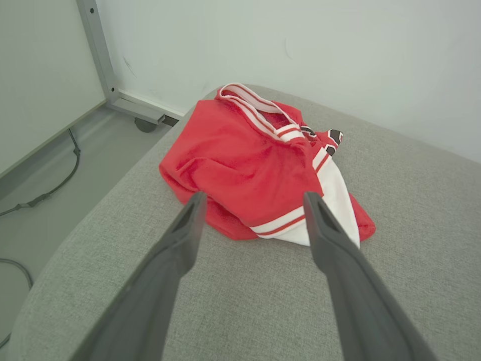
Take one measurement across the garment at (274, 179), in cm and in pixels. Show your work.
Actual size ≈ 23.8 cm
Edges: (182, 131), (374, 231)
Size in the image = √((374 − 182)² + (231 − 131)²) = 216 px
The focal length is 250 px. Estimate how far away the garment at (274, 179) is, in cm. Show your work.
Depth = focal length × actual size / size in the image = 250 × 23.8 / 216 = 27.5 cm
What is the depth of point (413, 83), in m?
0.490
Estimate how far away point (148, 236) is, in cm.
23.6
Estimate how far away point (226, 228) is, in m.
0.231
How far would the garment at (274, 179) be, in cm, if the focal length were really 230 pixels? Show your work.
Depth = focal length × actual size / size in the image = 230 × 23.8 / 216 = 25.3 cm
